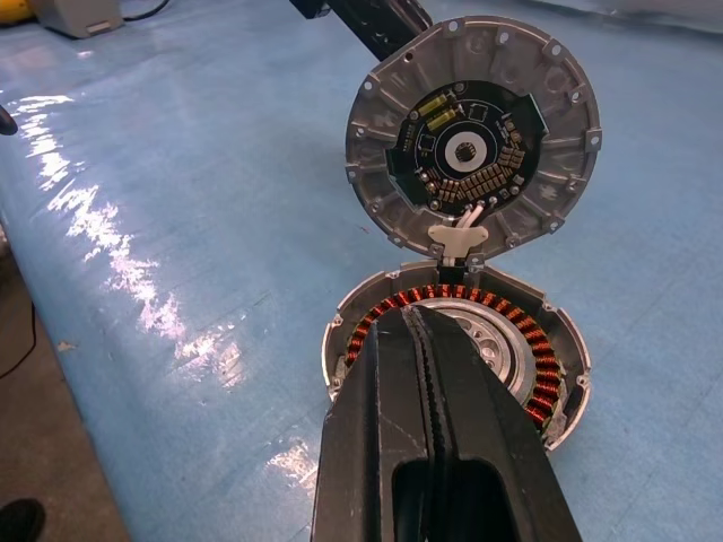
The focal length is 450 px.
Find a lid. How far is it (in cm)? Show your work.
Pixel: (476, 134)
Opposite edges: (354, 186), (591, 89)
Size in the image = √((591 - 354)² + (186 - 89)²) = 256 px
True size ≈ 9.3 cm
Depth = focal length · true size / size in the image = 450 · 9.3 / 256 = 16.3 cm
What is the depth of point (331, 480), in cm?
6.0
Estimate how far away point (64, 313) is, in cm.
24.4
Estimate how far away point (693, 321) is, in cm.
21.0
